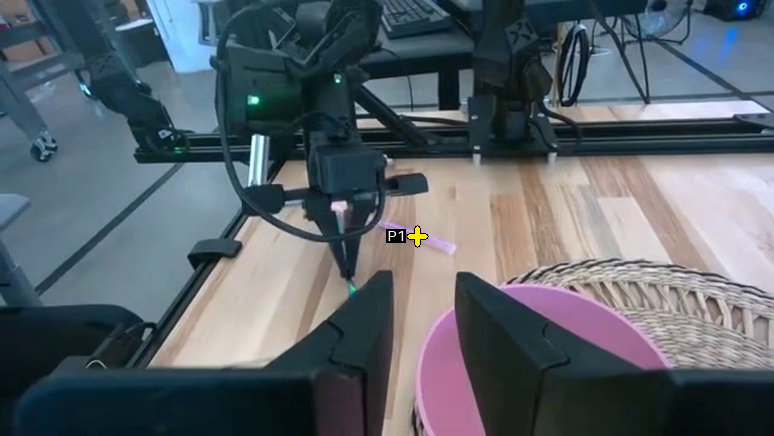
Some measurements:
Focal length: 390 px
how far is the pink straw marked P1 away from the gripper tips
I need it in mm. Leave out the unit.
358
